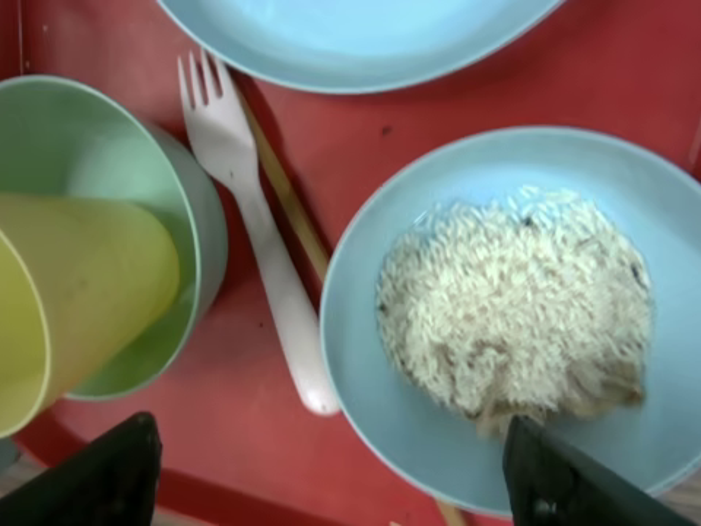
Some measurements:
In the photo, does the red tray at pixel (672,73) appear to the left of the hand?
no

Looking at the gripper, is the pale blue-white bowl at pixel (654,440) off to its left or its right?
right

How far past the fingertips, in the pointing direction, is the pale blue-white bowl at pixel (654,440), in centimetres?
3.7 cm

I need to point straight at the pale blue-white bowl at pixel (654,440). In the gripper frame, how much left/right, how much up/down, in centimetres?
right by 9.9 cm; down by 3.8 cm

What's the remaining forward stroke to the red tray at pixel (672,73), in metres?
0.092 m

